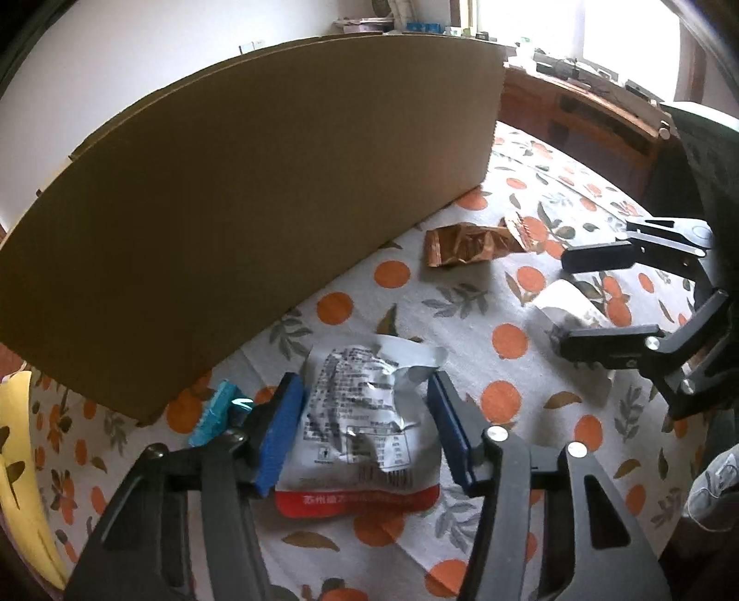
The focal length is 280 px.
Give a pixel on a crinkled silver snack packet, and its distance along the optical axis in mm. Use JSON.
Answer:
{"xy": [364, 416], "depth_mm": 100}

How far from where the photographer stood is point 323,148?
9.6 centimetres

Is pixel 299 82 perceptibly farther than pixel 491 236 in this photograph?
No

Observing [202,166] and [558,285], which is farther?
[558,285]

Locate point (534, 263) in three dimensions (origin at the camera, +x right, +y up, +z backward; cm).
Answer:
(10.9, 2.8, -16.0)

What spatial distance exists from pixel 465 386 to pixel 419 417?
1.26 inches

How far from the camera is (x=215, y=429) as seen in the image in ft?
0.35

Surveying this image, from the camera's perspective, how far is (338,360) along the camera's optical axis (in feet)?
0.40

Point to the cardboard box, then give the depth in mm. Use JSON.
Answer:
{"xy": [259, 194], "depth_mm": 92}

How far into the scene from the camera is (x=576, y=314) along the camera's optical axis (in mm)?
122

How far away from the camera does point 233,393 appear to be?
0.12 meters

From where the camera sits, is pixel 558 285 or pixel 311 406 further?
pixel 558 285

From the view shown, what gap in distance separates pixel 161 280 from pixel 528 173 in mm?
297

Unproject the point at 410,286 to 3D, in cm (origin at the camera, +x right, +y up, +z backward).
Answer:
(2.4, 1.1, -15.7)

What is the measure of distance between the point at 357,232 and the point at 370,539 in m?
0.15

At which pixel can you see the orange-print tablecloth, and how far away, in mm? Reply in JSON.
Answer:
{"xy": [462, 323], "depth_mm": 141}

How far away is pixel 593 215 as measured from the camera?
0.616ft

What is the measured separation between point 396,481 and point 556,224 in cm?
21.0

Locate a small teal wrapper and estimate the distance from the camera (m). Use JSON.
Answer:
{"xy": [214, 411], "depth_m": 0.108}

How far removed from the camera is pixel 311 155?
9.4 cm

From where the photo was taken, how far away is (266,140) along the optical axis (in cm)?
7.8
